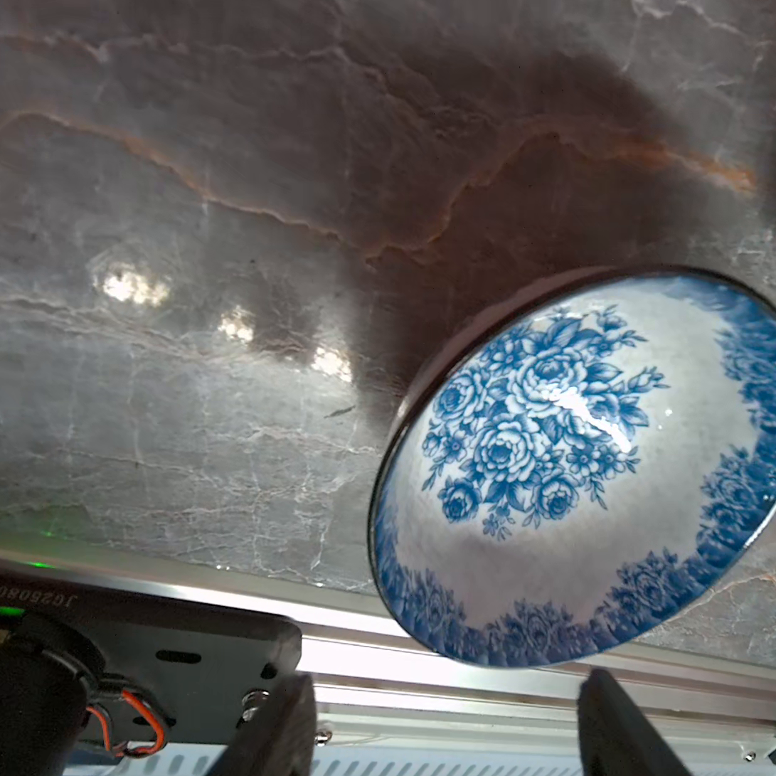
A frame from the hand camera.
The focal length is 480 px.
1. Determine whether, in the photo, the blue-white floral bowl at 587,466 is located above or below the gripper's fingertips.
above
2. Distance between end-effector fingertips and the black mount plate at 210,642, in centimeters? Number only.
12.8
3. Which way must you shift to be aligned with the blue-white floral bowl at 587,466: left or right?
right
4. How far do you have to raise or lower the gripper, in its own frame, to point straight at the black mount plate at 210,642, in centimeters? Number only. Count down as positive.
6.4
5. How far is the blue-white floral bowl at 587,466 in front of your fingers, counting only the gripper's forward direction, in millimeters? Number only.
84
